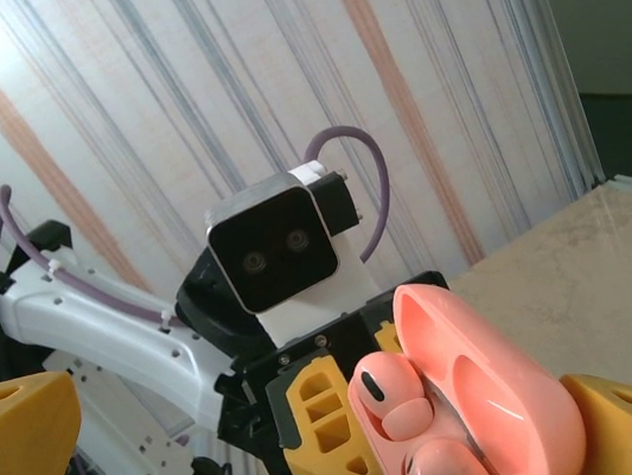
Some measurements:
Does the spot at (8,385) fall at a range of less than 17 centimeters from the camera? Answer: yes
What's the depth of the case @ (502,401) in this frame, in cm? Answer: 8.3
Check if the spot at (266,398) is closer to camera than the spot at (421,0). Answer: yes
